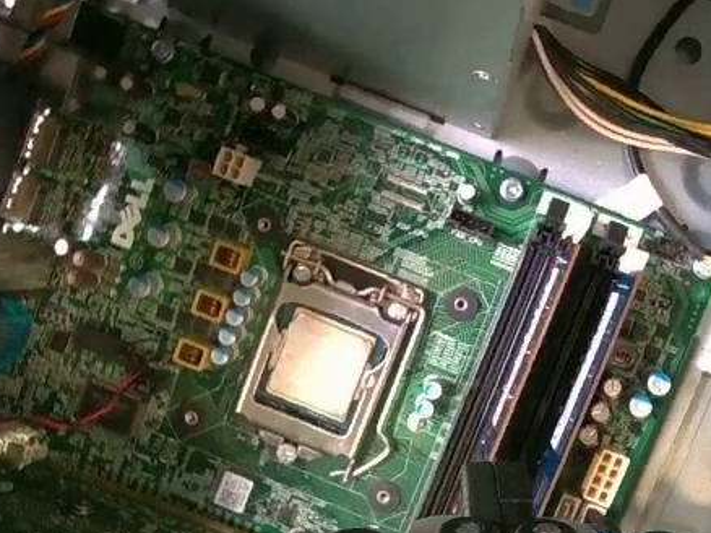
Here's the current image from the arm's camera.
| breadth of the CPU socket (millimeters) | 49 |
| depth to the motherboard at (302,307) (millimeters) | 224 |
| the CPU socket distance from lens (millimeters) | 224 |
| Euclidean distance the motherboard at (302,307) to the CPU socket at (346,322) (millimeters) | 16 |
